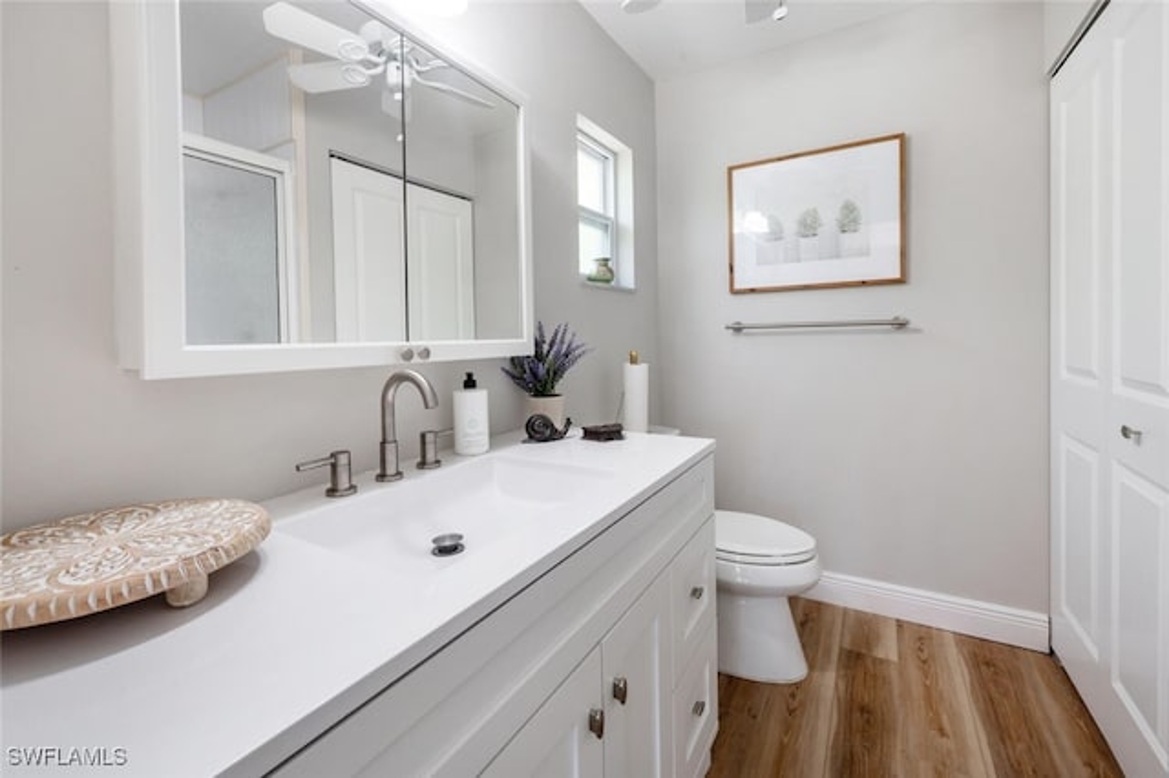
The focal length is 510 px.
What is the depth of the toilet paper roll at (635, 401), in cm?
203.7
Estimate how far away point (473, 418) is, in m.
1.274
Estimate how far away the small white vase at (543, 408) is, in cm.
154.7
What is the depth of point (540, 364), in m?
1.576
